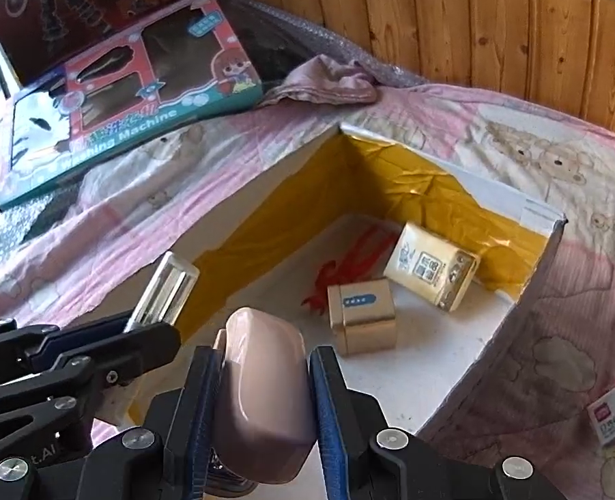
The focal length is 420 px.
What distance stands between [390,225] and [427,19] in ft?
1.243

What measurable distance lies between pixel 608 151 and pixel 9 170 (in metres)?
0.952

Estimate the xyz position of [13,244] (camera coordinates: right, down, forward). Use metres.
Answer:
(-0.446, -0.008, 0.530)

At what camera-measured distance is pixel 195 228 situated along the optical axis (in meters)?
0.324

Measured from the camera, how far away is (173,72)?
2.075 feet

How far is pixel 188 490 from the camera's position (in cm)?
6.9

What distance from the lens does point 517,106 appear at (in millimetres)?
554

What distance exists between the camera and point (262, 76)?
0.725 m

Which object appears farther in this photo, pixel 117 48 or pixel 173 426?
pixel 117 48

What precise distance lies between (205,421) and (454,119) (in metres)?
0.590

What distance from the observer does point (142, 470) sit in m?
0.069

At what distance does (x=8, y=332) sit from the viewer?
0.469 ft

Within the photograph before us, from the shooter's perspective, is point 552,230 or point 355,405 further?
point 552,230

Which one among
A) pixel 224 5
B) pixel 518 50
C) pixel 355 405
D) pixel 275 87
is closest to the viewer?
pixel 355 405

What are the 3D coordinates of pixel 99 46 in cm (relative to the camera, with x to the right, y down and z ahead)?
(-39.2, -39.8, 67.6)

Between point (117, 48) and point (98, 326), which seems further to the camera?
point (117, 48)

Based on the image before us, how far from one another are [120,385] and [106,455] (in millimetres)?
95

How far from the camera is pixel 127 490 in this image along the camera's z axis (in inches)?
2.41

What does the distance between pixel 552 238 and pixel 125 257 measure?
1.510 feet

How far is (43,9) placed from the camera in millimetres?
605

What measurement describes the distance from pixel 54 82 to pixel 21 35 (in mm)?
137

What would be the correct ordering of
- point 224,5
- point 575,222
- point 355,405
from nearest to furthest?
point 355,405 → point 575,222 → point 224,5

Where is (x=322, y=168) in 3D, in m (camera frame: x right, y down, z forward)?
(0.015, -0.078, 0.399)
